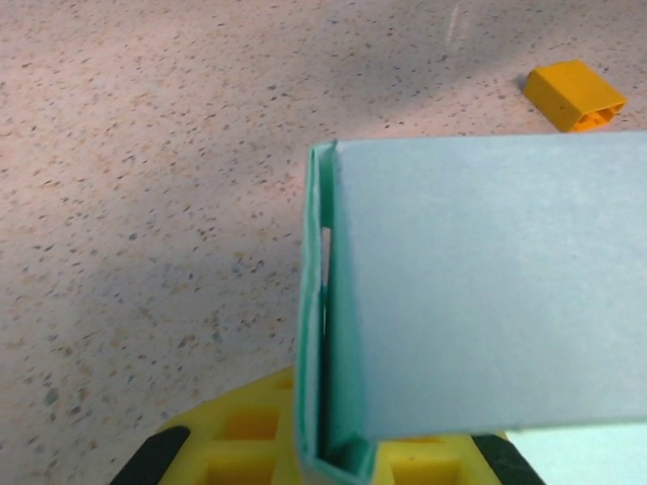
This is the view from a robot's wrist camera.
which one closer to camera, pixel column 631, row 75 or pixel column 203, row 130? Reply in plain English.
Should be pixel column 203, row 130.

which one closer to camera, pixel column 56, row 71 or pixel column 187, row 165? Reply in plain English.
Should be pixel column 187, row 165.

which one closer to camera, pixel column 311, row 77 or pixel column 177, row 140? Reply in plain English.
Should be pixel column 177, row 140.

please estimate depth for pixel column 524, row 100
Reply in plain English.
It's 8.8 inches away.

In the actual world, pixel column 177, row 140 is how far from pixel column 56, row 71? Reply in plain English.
approx 3.5 inches

